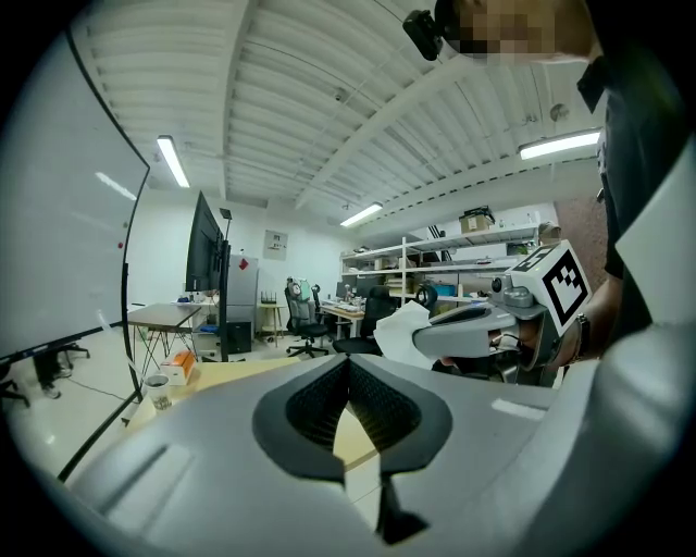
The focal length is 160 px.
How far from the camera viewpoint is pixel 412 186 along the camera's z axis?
260.5 cm

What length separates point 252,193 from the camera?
292.5 centimetres

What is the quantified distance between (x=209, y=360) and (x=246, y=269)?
4.986 feet

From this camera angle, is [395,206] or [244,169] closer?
[244,169]

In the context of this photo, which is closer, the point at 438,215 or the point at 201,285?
the point at 201,285

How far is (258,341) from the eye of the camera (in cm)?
264.0

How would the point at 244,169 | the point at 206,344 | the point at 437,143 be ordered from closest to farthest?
1. the point at 437,143
2. the point at 206,344
3. the point at 244,169

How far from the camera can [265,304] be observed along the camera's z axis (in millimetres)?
2792

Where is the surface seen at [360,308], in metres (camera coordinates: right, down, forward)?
(0.192, 0.515, 2.501)

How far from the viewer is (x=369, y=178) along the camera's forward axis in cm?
251.9

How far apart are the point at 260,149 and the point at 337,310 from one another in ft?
8.606

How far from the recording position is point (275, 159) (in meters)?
2.026

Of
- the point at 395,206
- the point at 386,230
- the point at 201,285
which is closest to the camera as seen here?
the point at 201,285

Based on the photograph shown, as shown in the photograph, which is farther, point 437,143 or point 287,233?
point 287,233

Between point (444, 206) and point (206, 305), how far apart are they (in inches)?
159.40

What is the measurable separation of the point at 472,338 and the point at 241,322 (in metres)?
2.704

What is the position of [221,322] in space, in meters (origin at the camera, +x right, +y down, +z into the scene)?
(-1.233, 0.463, 1.338)

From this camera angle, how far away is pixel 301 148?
1.856 m

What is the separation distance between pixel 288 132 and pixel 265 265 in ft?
7.650

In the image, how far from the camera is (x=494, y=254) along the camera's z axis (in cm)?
289.0

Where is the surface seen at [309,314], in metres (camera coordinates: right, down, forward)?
(-0.597, 0.617, 2.466)

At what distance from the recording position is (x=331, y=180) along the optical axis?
102.13 inches

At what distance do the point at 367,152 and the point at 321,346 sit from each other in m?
3.081
